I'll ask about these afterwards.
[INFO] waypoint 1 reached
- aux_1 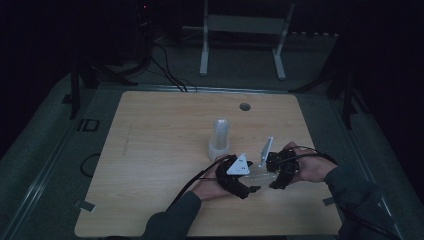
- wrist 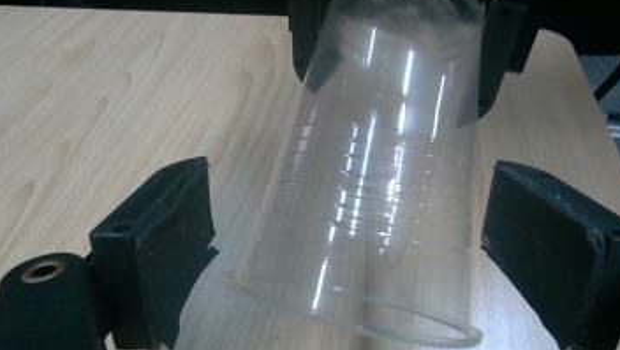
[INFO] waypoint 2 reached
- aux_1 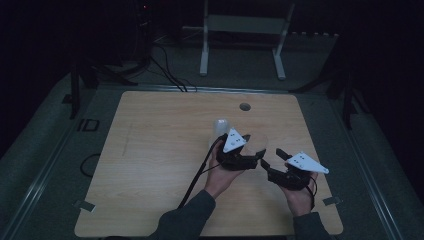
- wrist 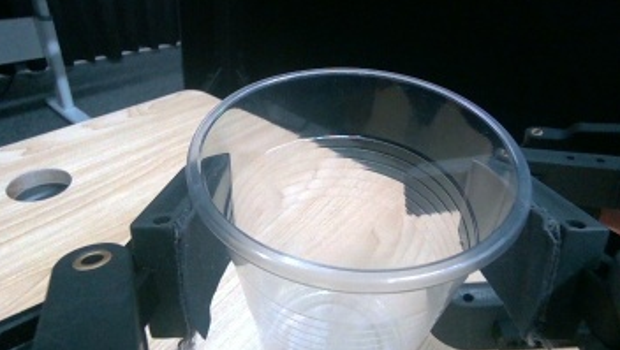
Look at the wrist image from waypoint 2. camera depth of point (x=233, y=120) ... 0.09 m
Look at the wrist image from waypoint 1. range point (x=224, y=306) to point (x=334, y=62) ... 0.13 m
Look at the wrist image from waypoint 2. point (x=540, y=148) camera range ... 0.17 m
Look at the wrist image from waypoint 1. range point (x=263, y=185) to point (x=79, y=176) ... 0.12 m
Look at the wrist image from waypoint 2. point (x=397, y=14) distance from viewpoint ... 0.94 m
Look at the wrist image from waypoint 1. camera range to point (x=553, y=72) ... 0.28 m
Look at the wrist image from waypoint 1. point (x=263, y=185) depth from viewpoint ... 0.22 m
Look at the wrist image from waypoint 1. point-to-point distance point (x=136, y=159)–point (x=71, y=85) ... 0.12 m
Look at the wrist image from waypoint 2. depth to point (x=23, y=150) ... 0.39 m
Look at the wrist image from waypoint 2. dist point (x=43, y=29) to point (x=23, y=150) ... 1.35 m
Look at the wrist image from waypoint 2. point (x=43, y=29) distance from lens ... 1.42 m
